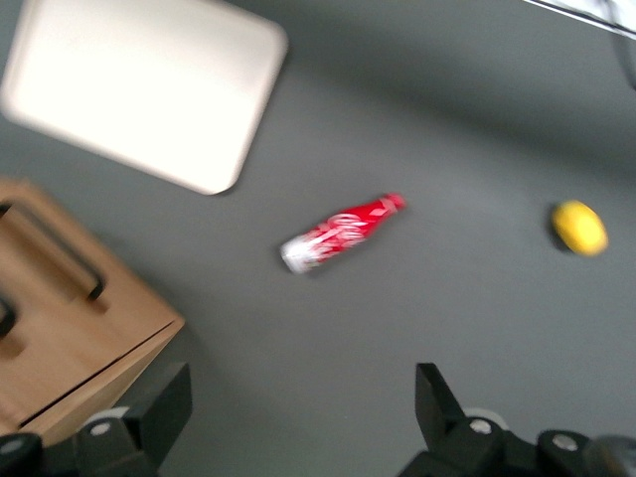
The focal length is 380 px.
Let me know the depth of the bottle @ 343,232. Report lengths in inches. Roughly 22.4 inches.
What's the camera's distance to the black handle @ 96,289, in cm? Estimated at 49.4 centimeters.
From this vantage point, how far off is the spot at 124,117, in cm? Approximately 58.7 centimeters.
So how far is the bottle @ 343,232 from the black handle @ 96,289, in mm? That's roughly 341 millimeters.
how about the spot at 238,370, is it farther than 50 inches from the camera No
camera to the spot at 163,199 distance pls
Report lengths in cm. That's 60.2 centimeters.
